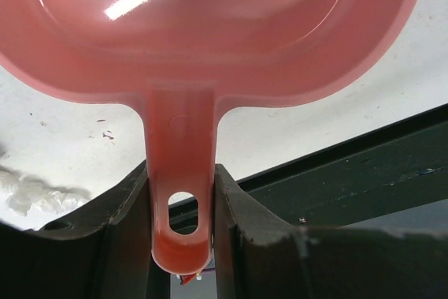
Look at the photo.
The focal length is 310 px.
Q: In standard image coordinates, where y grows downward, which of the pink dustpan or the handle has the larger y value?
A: The handle
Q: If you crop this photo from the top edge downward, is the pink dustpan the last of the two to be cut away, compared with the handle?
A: No
